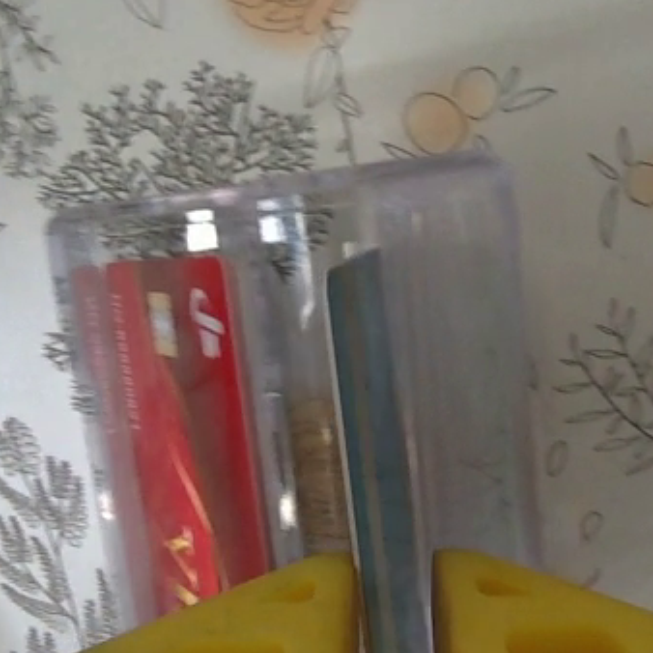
finger-to-tray at (439, 250) gap = 0.07 m
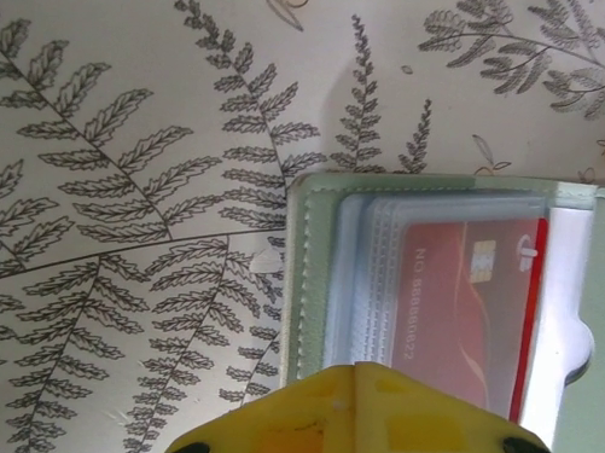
finger-to-red plastic credit card at (464, 312) gap = 0.04 m
